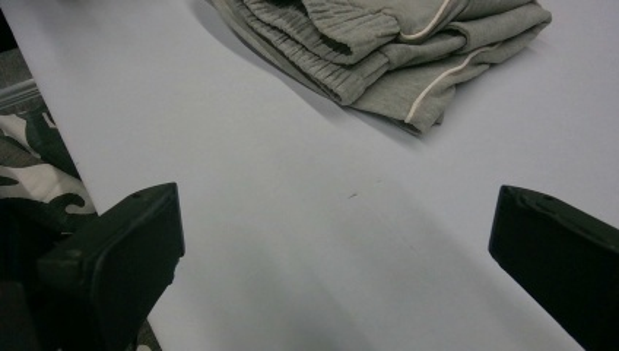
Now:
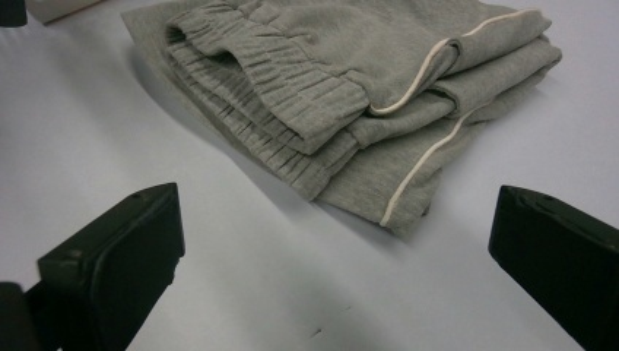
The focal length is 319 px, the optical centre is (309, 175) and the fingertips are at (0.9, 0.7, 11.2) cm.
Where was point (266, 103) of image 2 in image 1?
[319, 25]
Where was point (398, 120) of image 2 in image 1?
[421, 46]
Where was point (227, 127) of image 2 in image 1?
[281, 52]
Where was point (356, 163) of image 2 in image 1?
[385, 82]
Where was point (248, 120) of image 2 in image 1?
[301, 45]
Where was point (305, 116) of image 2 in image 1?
[351, 33]
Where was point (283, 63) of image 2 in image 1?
[332, 3]
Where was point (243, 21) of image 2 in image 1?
out of view
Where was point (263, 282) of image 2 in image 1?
[309, 161]
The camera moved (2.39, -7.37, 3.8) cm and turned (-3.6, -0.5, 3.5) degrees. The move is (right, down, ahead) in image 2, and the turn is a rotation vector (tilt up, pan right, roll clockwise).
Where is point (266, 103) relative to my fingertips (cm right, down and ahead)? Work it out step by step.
In image 1: (319, 25)
Lens distortion: small
Corrected for the turn = (319, 25) rotated by (3.6, 0.5, -3.5) degrees = (312, -1)
Parallax in y = -1 − 103 = -104 px
Pixels from centre = -1 − 175 = -176 px
Depth = (focal length × move down − pixels from centre × move ahead) ÷ parallax = (319 × (-7.37) − (-176) × 3.8) ÷ (-104) = (-2351.03 − (-668.8)) ÷ (-104) = -1682.23 ÷ (-104) = 16.2 cm
Right of the camera = (x − centre x) × depth ÷ focal length = (266 − 309) × 16.2 ÷ 319 = -2.2 cm
Down from the camera = (y − centre y) × depth ÷ focal length = (103 − 175) × 16.2 ÷ 319 = -3.7 cm
Offset = (right, down, depth) − fingertips = (-2.2, -3.7, 16.2) − (0.9, 0.7, 11.2) = (-3.1, -4.4, 5.0) cm
Is that point where the fingertips would close? no
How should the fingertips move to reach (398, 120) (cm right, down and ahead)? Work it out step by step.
In image 1: (421, 46)
Lens distortion: small
Corrected for the turn = (421, 46) rotated by (3.6, 0.5, -3.5) degrees = (418, 15)
Parallax in y = 15 − 120 = -105 px
Pixels from centre = 15 − 175 = -160 px
Depth = (focal length × move down − pixels from centre × move ahead) ÷ parallax = (319 × (-7.37) − (-160) × 3.8) ÷ (-105) = (-2351.03 − (-608)) ÷ (-105) = -1743.03 ÷ (-105) = 16.6 cm
Right of the camera = (x − centre x) × depth ÷ focal length = (398 − 309) × 16.6 ÷ 319 = 4.6 cm
Down from the camera = (y − centre y) × depth ÷ focal length = (120 − 175) × 16.6 ÷ 319 = -2.9 cm
Offset = (right, down, depth) − fingertips = (4.6, -2.9, 16.6) − (0.9, 0.7, 11.2) = (3.7, -3.6, 5.4) cm
Is that point where the fingertips would close? no
